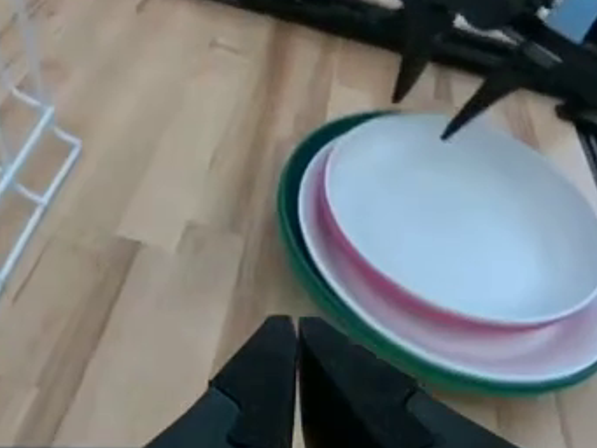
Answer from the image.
Need the closer of the point at (356, 49) and the magenta pink plate near (447, 340) to the camera.
Options: the point at (356, 49) | the magenta pink plate near (447, 340)
the magenta pink plate near (447, 340)
How far is the white plate near (464, 223) from where the picture was taken?
Options: 66.1 cm | 43.2 cm | 101.0 cm | 28.3 cm
43.2 cm
Where along the depth axis is the dark green plate near (305, 268), counting from the camera?
Options: 35.0 cm | 23.4 cm
35.0 cm
How far from the camera would you say the point at (555, 70) is?
Options: 24.5 cm | 50.2 cm | 35.1 cm
35.1 cm
